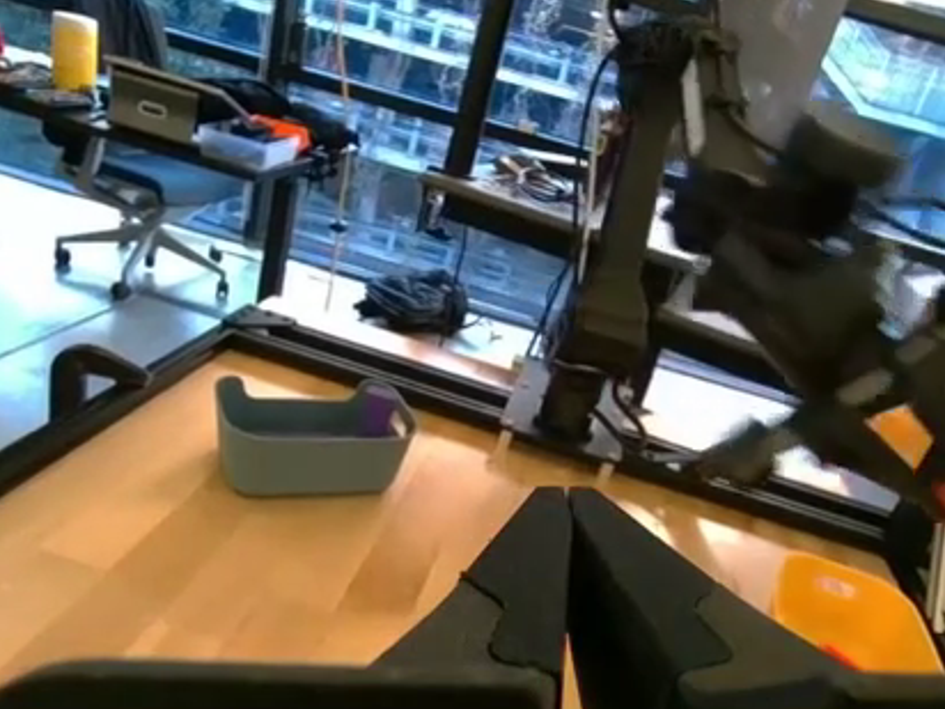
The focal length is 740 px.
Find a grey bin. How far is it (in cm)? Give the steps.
Pixel: (303, 446)
Opposite edges: (219, 435), (414, 435)
Size in pixels = 414 - 219 = 195 px
Real size ~ 14.8 cm
Depth = focal length * real size / size in pixels = 740 * 14.8 / 195 = 56.2 cm
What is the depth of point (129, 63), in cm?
187.4
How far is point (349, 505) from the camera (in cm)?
59.7
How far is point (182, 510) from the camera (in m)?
0.54
